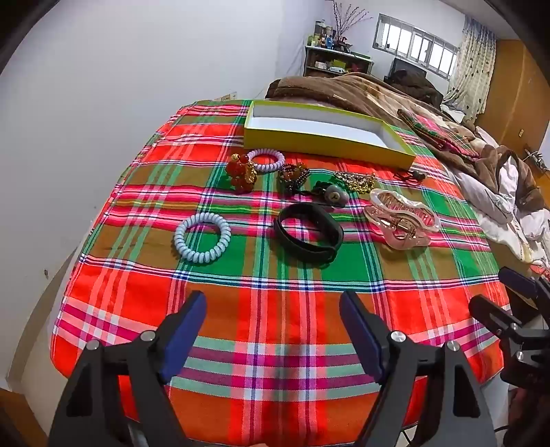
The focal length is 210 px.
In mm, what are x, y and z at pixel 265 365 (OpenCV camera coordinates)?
(-4, 87, 124)

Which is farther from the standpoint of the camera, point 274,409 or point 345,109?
point 345,109

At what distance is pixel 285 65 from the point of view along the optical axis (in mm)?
1471

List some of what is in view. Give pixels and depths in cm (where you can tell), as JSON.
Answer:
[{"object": "bright barred window", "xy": [418, 46]}, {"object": "plain white wall", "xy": [120, 86], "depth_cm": 49.7}, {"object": "wooden shelf", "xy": [337, 64], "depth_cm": 167.3}]

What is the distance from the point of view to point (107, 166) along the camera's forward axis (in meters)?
0.640

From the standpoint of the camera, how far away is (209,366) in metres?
0.120

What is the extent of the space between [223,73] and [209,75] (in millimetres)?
129

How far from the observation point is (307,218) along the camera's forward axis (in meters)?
0.211

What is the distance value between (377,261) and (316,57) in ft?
8.418

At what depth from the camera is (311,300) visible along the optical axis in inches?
6.09

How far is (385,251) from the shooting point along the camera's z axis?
189 mm

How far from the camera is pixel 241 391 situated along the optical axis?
0.111m

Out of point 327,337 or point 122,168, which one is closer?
point 327,337

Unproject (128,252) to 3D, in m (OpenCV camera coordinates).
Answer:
(-0.136, 0.015, 0.168)

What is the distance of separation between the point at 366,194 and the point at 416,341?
180mm

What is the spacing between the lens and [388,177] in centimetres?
27.3

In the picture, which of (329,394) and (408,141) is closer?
(329,394)
